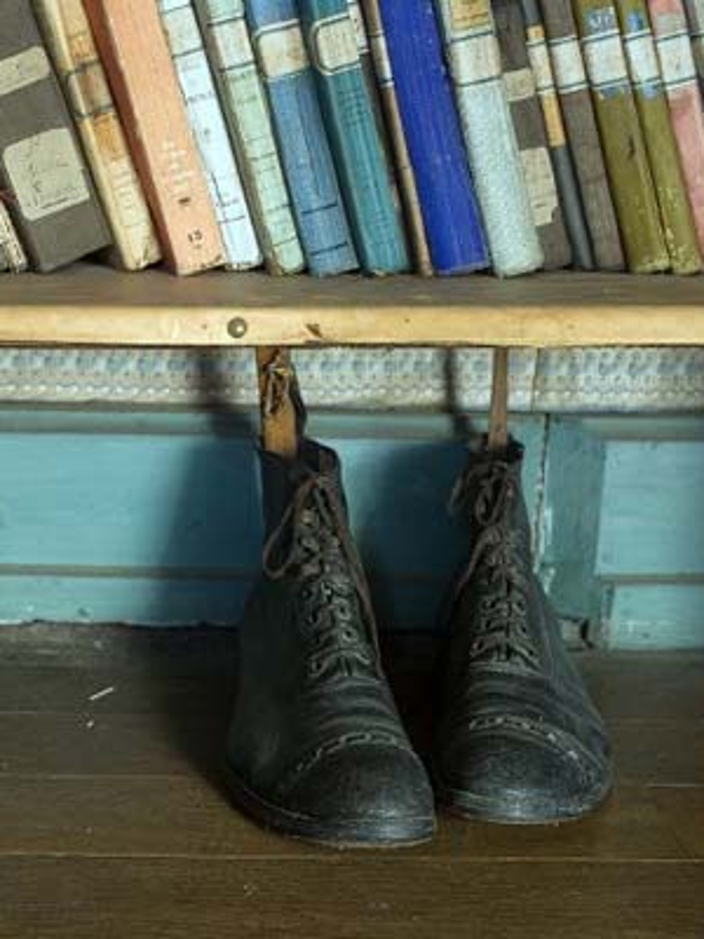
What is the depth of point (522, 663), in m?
1.430
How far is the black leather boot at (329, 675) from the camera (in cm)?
140.9
